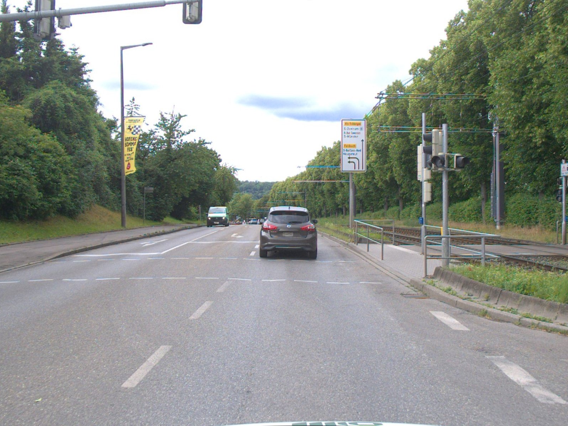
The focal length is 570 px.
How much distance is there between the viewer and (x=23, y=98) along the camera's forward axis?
32.2m

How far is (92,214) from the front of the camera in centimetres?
3599

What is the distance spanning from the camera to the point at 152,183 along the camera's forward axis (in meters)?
50.6

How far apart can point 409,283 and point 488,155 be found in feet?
90.2

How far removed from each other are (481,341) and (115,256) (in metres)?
13.3

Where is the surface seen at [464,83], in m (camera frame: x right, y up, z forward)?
(12.16, 8.28, 38.09)

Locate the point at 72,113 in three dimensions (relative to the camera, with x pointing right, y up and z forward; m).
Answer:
(-11.83, 5.34, 32.58)

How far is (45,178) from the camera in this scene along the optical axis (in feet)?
85.3

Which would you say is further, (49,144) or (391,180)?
(391,180)

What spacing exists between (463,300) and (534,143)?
842 inches

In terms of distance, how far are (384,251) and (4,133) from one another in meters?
16.3

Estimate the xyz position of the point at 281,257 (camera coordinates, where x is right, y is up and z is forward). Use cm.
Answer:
(-8, -133, 1797)

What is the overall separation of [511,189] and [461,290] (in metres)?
28.4

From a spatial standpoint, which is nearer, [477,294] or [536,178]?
[477,294]

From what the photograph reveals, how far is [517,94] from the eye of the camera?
28871 mm

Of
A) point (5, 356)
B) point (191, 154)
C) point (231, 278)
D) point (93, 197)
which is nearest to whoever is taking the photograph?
point (5, 356)

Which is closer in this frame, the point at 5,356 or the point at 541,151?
the point at 5,356

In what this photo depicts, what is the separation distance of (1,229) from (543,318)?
1982cm

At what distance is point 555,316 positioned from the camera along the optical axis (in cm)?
812

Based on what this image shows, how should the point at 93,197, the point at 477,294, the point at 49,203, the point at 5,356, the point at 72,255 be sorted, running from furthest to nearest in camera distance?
the point at 93,197 → the point at 49,203 → the point at 72,255 → the point at 477,294 → the point at 5,356

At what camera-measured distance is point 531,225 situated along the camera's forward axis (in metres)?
31.2

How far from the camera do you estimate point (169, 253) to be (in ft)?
60.7

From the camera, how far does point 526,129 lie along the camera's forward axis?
2771cm
